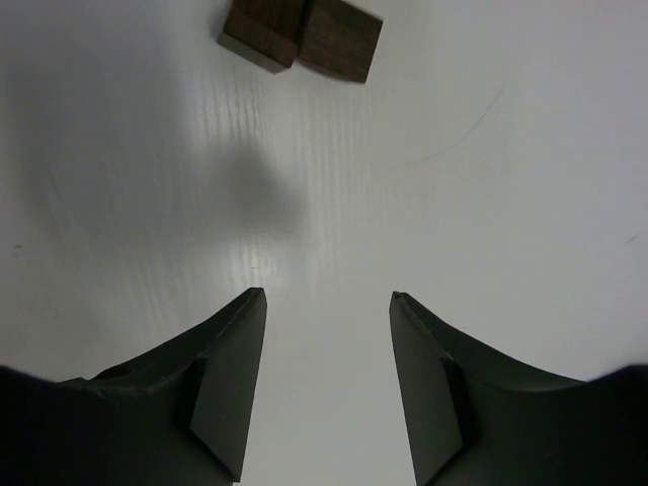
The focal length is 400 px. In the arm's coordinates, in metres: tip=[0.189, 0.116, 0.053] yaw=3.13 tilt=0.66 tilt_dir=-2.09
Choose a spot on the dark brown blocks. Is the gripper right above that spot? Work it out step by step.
Dark brown blocks: pixel (307, 35)
Going straight down, the gripper lands at: (277, 252)
Offset right in the image ≈ 0.012 m
Offset up in the image ≈ 0.102 m
Image right, in the arm's axes = (cos(yaw), sin(yaw)) = (cos(3.13), sin(3.13)) = (-1.000, 0.012)
Image up, in the arm's axes = (-sin(yaw), cos(yaw)) = (-0.012, -1.000)
Move = offset right × image right + offset up × image up = 0.012 × (-1.000, 0.012) + 0.102 × (-0.012, -1.000) = (-0.013, -0.102) m
New position = tip + move = (0.189, 0.116) + (-0.013, -0.102) = (0.176, 0.014) m
Length of the move = √((-0.013)² + (-0.102)²) = 0.103 m
Lined up (within 0.02 m)? 0.103 ≥ 0.02, so no
